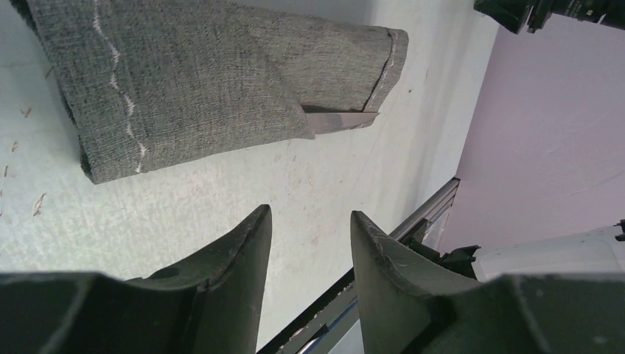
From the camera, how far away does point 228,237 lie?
0.105 metres

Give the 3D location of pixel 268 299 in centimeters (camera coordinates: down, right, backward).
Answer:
(12.6, -4.7, -32.7)

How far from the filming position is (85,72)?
115 mm

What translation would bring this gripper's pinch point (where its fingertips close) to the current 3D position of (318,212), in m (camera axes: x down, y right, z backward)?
(0.019, 0.006, -0.192)

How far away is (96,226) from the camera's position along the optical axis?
169mm

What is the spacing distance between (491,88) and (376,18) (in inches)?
20.79

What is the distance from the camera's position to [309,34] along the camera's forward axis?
19.7 cm

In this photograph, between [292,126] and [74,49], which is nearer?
[74,49]

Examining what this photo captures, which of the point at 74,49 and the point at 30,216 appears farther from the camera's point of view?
the point at 30,216

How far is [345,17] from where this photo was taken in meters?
0.264

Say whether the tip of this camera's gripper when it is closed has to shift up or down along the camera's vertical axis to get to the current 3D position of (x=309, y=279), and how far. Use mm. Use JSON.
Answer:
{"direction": "down", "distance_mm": 106}

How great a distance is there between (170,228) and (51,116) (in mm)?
93

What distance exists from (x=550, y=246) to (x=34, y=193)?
1.863ft

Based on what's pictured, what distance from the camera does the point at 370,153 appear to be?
38.6 centimetres

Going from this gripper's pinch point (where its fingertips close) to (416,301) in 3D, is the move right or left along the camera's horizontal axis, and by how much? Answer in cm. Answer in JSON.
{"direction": "right", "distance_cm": 1.8}

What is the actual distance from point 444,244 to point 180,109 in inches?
35.29

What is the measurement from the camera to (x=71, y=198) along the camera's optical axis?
155 millimetres

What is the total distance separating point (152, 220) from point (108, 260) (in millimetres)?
31

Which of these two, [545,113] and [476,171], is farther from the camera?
[476,171]

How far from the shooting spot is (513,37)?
647mm

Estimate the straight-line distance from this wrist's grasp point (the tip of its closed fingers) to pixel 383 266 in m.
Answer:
0.071

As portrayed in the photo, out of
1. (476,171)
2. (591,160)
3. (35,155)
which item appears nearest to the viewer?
(35,155)

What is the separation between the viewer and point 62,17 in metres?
0.104

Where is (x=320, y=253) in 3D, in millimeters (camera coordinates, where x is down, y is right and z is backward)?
(90, 8, -380)

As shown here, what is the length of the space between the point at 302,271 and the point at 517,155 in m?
0.610

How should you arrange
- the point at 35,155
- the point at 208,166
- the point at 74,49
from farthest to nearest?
the point at 208,166
the point at 35,155
the point at 74,49

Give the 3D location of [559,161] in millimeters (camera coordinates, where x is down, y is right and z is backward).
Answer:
(-36, 518, -663)
